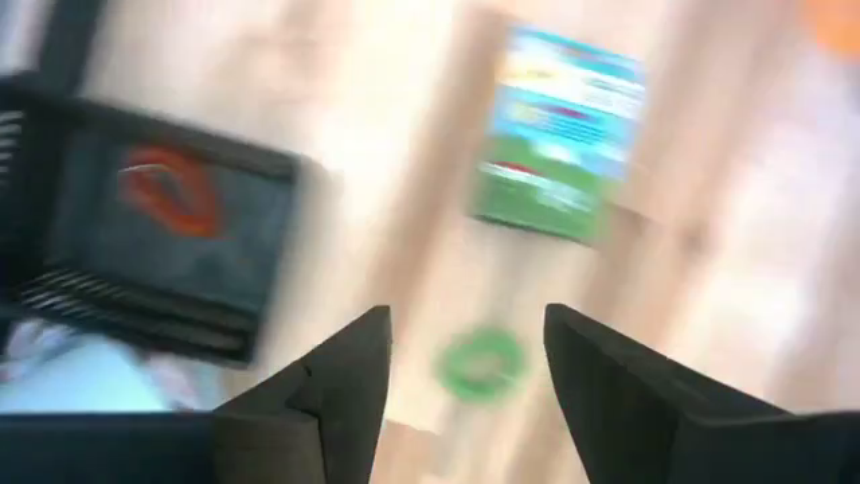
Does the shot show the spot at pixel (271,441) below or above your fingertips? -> below
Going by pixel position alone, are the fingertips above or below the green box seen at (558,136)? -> below
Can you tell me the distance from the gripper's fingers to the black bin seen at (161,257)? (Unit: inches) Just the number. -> 8.9
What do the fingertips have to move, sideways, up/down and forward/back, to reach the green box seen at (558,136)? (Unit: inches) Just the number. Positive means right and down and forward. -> (2.4, -1.2, 6.1)
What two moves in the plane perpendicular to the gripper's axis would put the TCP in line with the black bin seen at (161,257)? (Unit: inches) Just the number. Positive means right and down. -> (-6.7, 1.5)
